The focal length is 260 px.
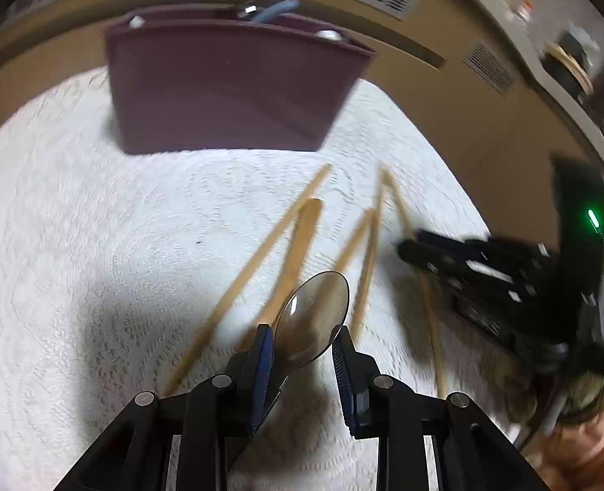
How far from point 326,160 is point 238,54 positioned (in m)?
0.13

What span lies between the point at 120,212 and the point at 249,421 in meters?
0.16

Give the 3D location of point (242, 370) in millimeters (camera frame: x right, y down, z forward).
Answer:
(-21, 44, 81)

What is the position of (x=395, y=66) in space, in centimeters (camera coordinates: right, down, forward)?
(16.9, -33.2, 37.1)

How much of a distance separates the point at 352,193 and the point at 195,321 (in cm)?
16.7

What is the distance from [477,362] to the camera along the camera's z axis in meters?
0.18

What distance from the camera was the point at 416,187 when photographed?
0.887 feet

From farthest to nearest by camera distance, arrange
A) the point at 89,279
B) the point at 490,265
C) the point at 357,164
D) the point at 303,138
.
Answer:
the point at 357,164 > the point at 303,138 > the point at 490,265 > the point at 89,279

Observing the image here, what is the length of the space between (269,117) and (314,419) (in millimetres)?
219

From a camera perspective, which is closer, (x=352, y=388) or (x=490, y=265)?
(x=352, y=388)

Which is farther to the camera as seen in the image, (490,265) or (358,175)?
(358,175)

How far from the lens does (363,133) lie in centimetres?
28.8

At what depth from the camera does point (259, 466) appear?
0.10 m

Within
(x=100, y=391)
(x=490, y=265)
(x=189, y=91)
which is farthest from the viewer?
(x=490, y=265)

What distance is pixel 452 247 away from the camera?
0.18 metres

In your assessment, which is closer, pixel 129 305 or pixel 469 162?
pixel 129 305

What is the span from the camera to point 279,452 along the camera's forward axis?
0.366 feet

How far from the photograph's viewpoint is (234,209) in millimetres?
182

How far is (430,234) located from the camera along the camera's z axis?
20.0 centimetres

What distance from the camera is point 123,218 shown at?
5.90 inches

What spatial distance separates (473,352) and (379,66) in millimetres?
452

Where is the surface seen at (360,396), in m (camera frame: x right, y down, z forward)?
(0.018, 0.046, 0.069)

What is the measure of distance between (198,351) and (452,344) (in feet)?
0.65
